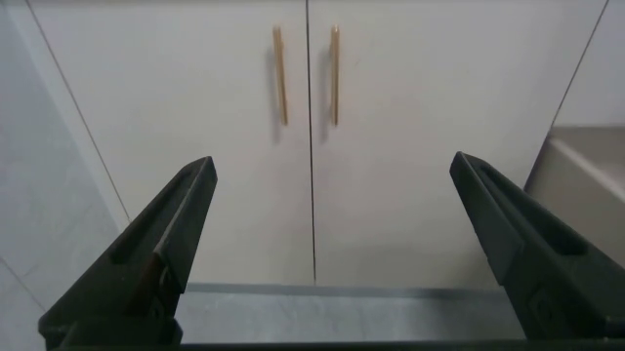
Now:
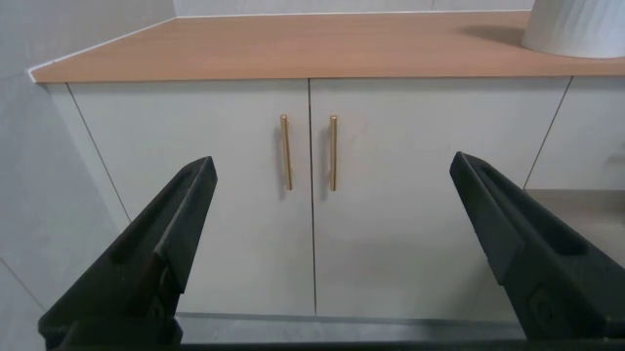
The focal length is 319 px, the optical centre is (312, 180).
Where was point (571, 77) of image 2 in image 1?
out of view
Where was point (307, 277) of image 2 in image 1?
[305, 239]
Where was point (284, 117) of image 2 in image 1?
[278, 30]
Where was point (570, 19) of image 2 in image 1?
out of view
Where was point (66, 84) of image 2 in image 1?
out of view
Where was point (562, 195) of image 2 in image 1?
[595, 135]
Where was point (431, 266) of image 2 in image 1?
[442, 225]
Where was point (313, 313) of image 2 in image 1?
[312, 283]
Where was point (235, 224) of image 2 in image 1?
[225, 173]
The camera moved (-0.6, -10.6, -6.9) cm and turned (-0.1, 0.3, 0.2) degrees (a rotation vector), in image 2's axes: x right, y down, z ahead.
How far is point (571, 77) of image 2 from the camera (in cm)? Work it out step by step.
Same point in image 1: out of view, so can't triangulate
Depth by eye ≈ 46.1 cm
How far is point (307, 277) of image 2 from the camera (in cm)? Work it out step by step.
Same point in image 1: (305, 239)
Lens distortion: small
With the camera's turn undone = (305, 239) rotated by (0.1, -0.3, -0.2) degrees = (304, 238)
Disparity in y = 238 - 277 = -39 px
Pixels from centre = 238 - 180 = 58 px
Depth = (focal length * move down - pixels from centre * move ahead) / disparity = (319 * (-10.6) - 58 * (-6.9)) / (-39) = (-3381.4 - (-400.2)) / (-39) = -2981.2 / (-39) = 76.4 cm
